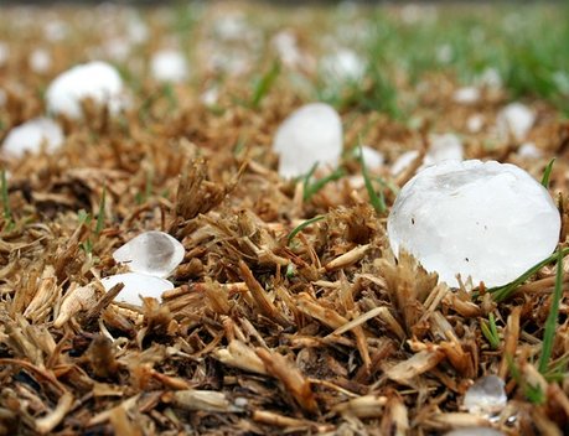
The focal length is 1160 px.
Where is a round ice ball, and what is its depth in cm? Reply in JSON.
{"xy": [475, 221], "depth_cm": 28.6}
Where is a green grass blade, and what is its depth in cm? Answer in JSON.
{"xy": [552, 317], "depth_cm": 26.0}
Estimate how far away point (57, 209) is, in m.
0.381
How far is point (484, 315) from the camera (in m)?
0.284
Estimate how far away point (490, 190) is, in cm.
28.8
